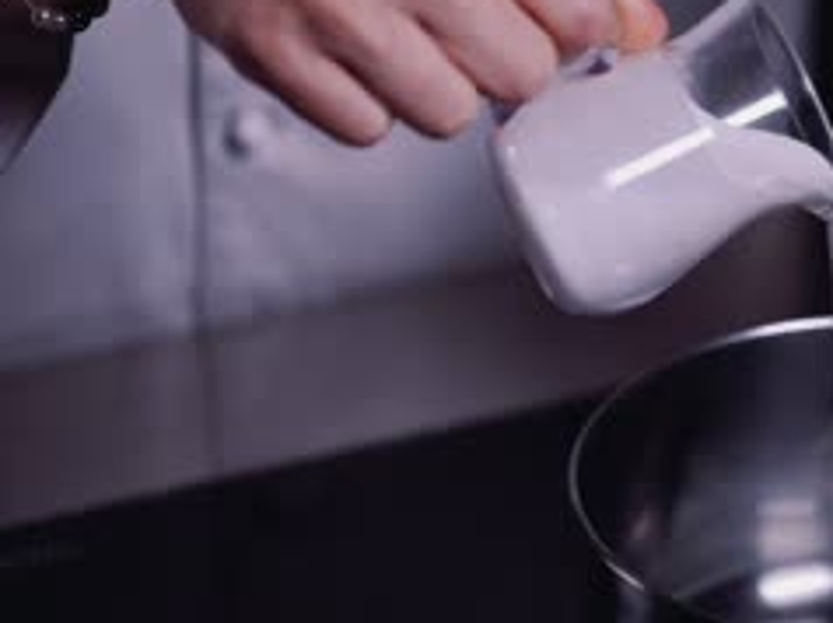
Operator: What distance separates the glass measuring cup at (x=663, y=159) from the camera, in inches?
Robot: about 31.2 in
